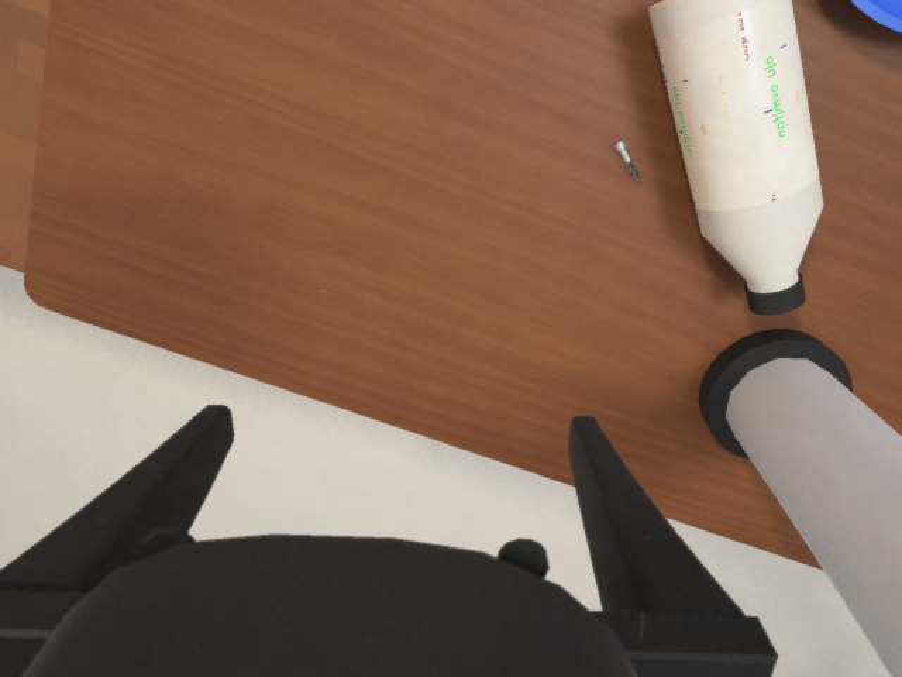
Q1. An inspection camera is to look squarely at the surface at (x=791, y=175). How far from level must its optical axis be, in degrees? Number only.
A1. 75

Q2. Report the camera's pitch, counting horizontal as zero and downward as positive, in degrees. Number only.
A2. 66

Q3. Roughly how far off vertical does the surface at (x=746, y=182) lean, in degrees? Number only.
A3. 66

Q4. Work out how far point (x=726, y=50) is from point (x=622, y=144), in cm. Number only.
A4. 7.7

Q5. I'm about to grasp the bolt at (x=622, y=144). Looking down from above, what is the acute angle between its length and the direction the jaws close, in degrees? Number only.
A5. 55

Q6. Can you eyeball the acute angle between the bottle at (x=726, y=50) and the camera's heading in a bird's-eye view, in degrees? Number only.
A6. 26

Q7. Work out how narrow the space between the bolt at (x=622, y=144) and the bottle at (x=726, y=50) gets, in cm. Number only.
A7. 2.6

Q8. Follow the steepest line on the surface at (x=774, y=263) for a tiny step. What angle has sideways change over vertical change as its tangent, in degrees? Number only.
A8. 61

